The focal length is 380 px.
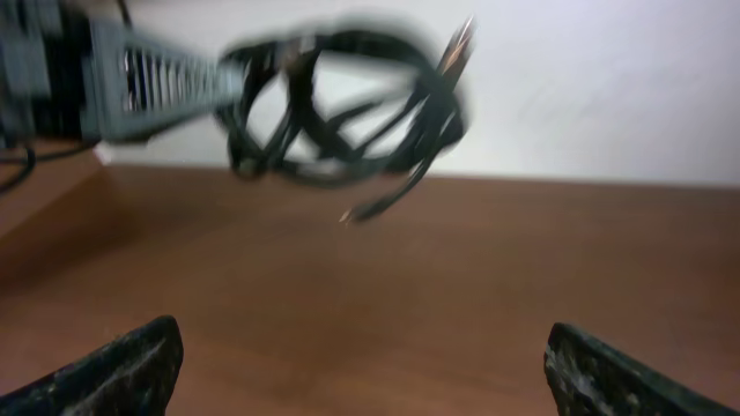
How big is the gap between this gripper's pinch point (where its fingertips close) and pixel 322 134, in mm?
160

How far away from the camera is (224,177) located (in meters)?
0.871

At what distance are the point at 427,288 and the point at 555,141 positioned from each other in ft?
1.123

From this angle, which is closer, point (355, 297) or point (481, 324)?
point (481, 324)

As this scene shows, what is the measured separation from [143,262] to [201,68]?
582 millimetres

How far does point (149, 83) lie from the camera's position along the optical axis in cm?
20.7

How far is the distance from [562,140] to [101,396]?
0.694m

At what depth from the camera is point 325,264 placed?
602 mm

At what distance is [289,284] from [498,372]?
1.044ft

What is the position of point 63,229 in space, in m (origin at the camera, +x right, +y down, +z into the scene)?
(-0.660, 0.051, 0.807)

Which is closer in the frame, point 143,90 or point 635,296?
point 143,90

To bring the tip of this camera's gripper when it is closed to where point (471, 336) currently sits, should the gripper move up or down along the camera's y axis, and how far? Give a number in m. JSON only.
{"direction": "down", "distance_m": 0.128}

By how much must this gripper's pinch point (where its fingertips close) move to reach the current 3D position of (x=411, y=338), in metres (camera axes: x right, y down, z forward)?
(0.056, 0.133, 0.382)

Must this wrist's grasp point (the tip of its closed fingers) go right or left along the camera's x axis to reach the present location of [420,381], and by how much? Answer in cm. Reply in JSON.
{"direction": "right", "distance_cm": 6.1}

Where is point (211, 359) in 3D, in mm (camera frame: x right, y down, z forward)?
(-208, 205, 496)

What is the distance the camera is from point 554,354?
92mm

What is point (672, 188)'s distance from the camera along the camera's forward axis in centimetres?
61.0

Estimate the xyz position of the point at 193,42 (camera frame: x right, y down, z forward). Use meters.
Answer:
(-0.337, -0.319, 0.725)

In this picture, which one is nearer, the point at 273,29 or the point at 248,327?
the point at 248,327

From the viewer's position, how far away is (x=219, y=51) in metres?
0.721

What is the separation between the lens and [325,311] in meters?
0.530

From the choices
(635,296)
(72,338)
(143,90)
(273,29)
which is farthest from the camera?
(273,29)

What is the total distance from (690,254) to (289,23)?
0.704 metres

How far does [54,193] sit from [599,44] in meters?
1.178

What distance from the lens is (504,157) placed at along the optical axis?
683 millimetres

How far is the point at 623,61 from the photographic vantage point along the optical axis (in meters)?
0.533

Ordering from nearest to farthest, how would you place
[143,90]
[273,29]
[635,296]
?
[143,90], [635,296], [273,29]
